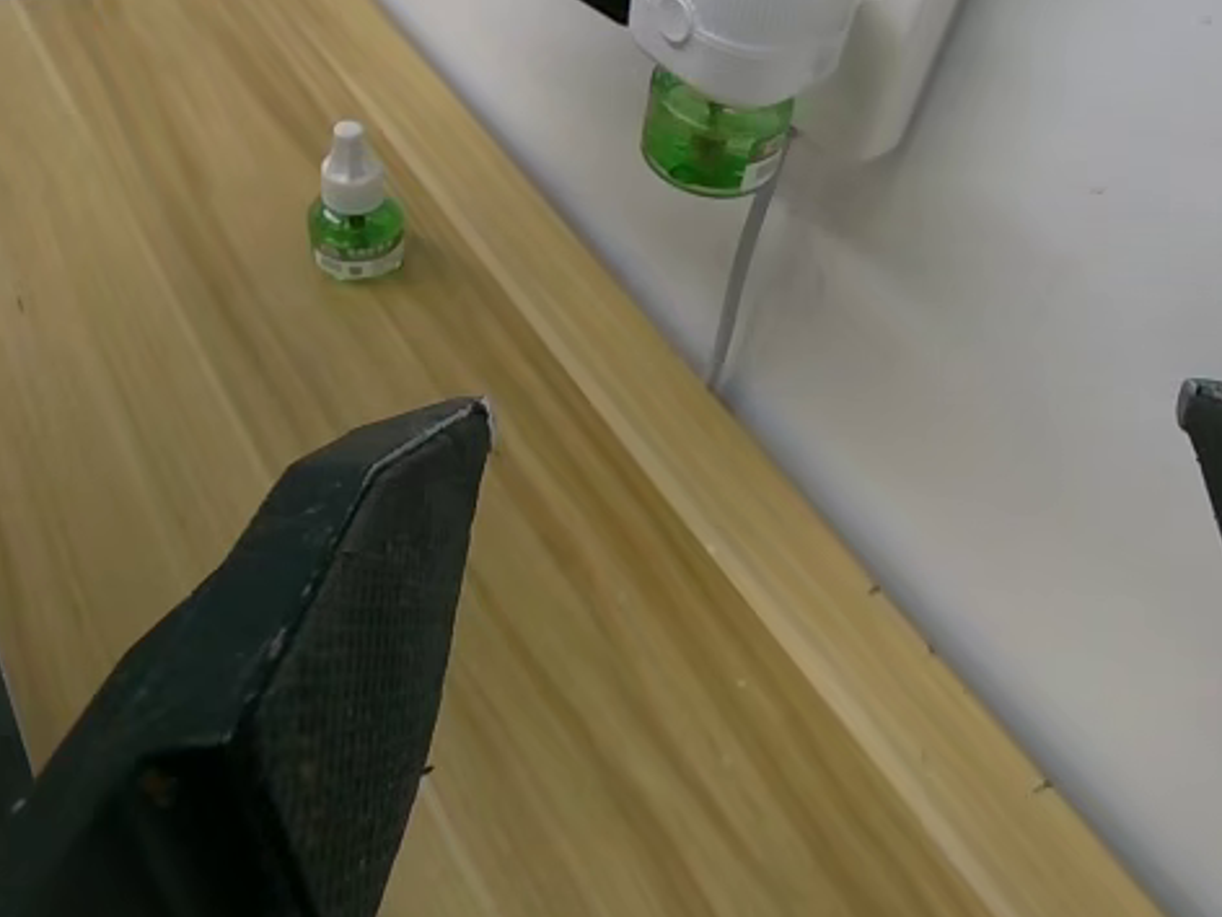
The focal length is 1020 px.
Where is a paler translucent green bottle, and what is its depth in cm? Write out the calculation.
Pixel: (355, 224)
Edge pixels: (357, 125), (357, 281)
Span in the image = 281 - 125 = 156 px
True span ≈ 7.7 cm
Depth = focal length · true span / span in the image = 1020 · 7.7 / 156 = 50.3 cm
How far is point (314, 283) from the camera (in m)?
0.48
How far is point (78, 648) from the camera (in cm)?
34.8
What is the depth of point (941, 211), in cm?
37.1
